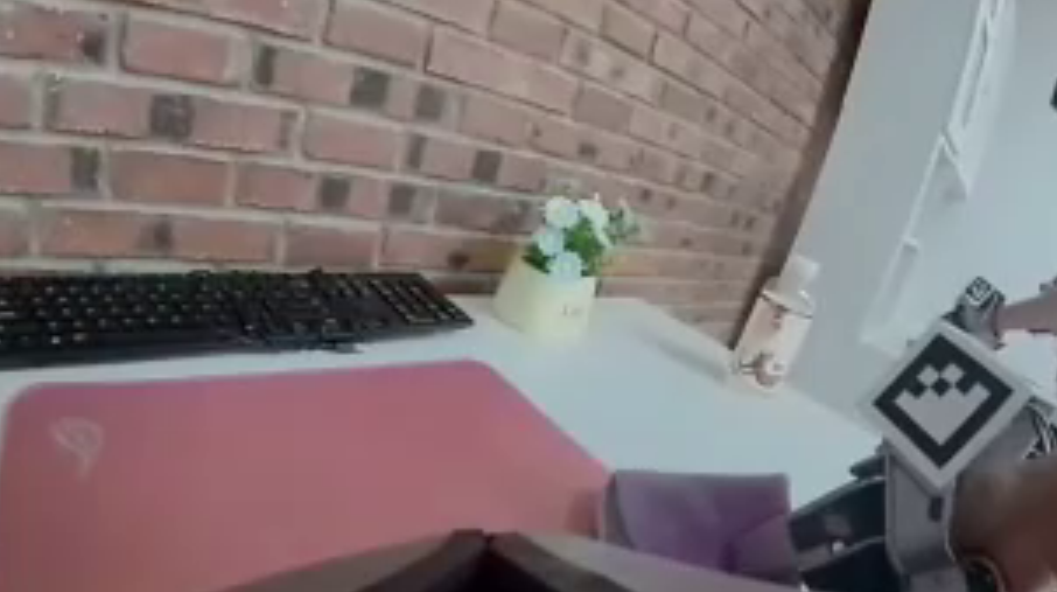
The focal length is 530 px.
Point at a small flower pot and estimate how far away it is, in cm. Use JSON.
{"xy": [540, 306], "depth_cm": 62.5}
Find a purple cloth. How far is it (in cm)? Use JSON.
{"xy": [726, 523], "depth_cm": 30.7}
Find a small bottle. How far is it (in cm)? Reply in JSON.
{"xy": [782, 320], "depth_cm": 59.6}
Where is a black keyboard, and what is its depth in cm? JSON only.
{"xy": [43, 320], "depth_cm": 33.4}
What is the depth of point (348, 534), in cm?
27.6
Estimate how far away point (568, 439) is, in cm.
43.4
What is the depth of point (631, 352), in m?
0.67
